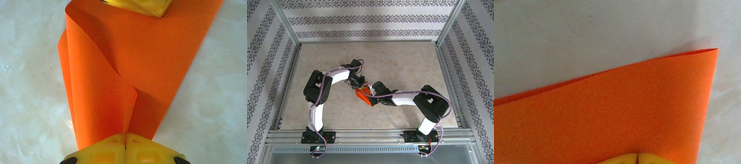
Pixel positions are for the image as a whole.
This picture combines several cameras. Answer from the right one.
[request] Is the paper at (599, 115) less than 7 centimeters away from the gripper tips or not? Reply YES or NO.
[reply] YES.
